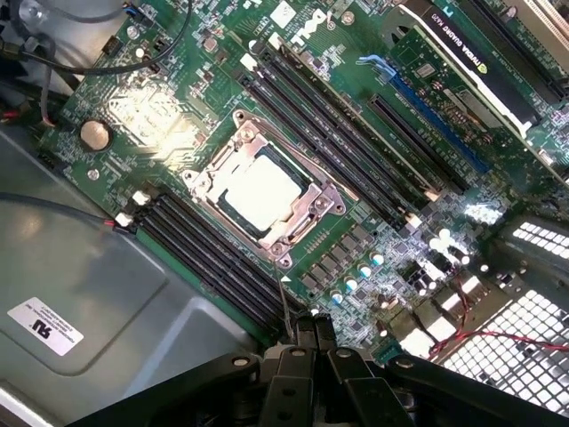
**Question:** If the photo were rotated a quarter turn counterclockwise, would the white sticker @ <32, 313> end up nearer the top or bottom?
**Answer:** bottom

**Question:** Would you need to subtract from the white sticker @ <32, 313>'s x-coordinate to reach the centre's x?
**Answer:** no

